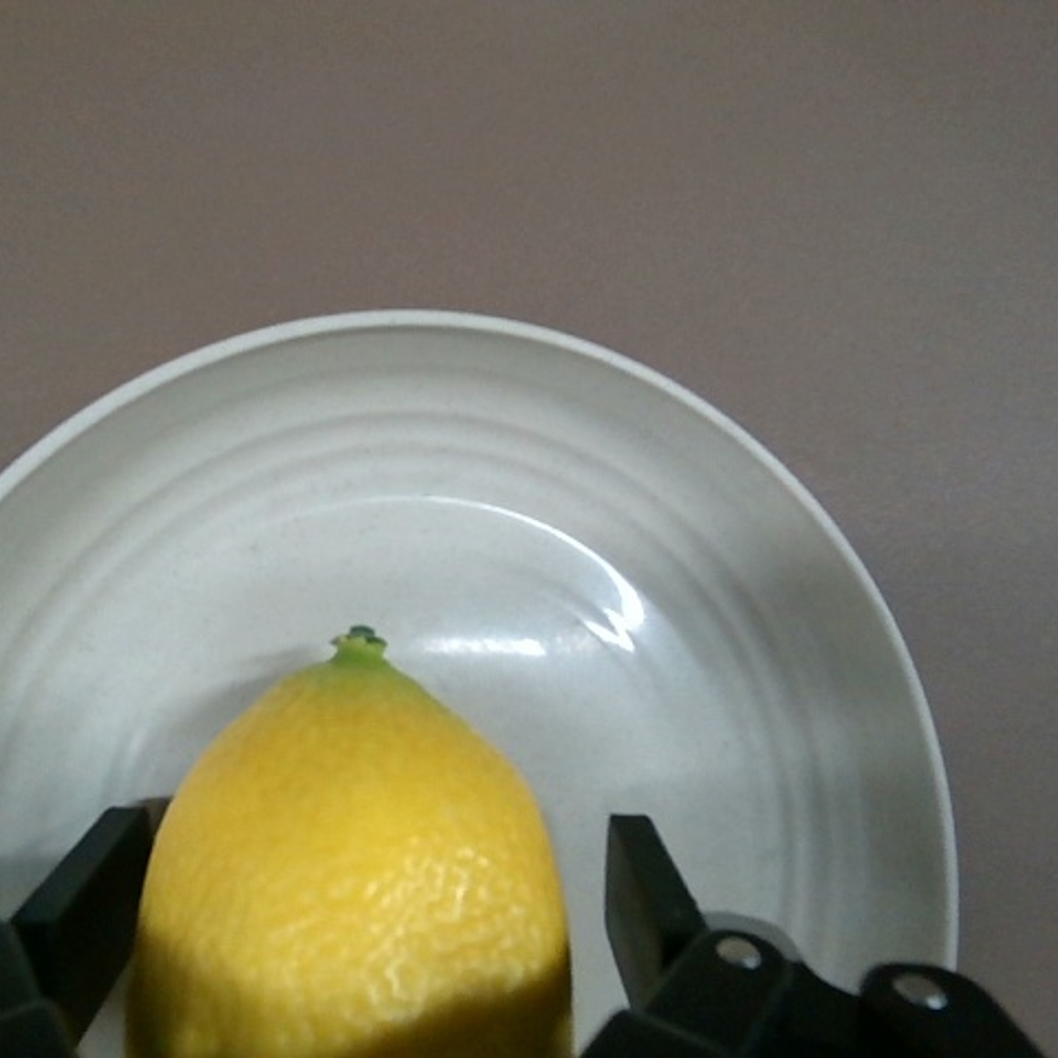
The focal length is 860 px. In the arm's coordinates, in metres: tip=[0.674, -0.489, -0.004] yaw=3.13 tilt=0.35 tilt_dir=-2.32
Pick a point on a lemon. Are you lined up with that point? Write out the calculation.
Lemon: pixel (349, 884)
Where the gripper would land: (378, 861)
Gap right in the picture ≈ -0.015 m
Gap up in the picture ≈ 0.010 m (measured in the arm's xy plane; from this camera angle, the point appears below the landing spot)
Picture right, in the arm's axes = (cos(yaw), sin(yaw)) = (cos(3.13), sin(3.13)) = (-1.000, 0.012)
Picture up, in the arm's axes = (-sin(yaw), cos(yaw)) = (-0.012, -1.000)
Move = gap right × picture right + gap up × picture up = -0.015 × (-1.000, 0.012) + 0.010 × (-0.012, -1.000) = (0.015, -0.010) m
Target = tip + move = (0.674, -0.489) + (0.015, -0.010) = (0.689, -0.499) m
Length of the move = √(0.015² + (-0.010)²) = 0.018 m
Lined up (within 0.02 m)? 0.018 < 0.02, so yes
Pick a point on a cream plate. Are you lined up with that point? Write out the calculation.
Cream plate: pixel (382, 441)
Where the gripper would land: (378, 861)
Gap right in the picture ≈ -0.002 m
Gap up in the picture ≈ 0.078 m
Picture right, in the arm's axes = (cos(yaw), sin(yaw)) = (cos(3.13), sin(3.13)) = (-1.000, 0.012)
Picture up, in the arm's axes = (-sin(yaw), cos(yaw)) = (-0.012, -1.000)
Move = gap right × picture right + gap up × picture up = -0.002 × (-1.000, 0.012) + 0.078 × (-0.012, -1.000) = (0.001, -0.078) m
Target = tip + move = (0.674, -0.489) + (0.001, -0.078) = (0.675, -0.567) m
Length of the move = √(0.001² + (-0.078)²) = 0.078 m
Lined up (within 0.02 m)? 0.078 ≥ 0.02, so no
